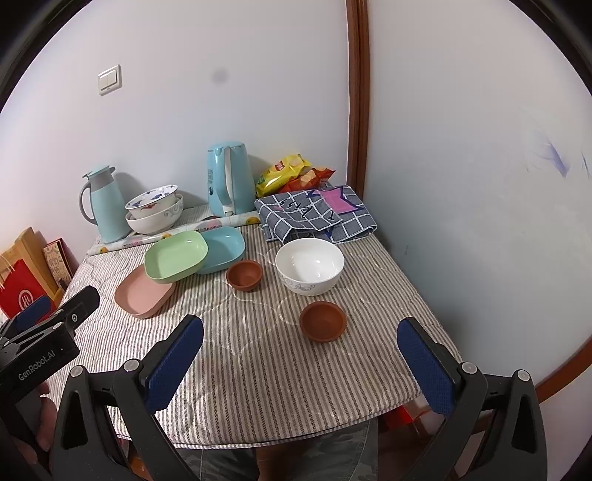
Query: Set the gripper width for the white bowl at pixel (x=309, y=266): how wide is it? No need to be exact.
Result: 12 cm
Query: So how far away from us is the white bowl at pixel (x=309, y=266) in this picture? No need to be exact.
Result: 45 cm
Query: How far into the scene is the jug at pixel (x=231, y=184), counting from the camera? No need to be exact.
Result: 57 cm
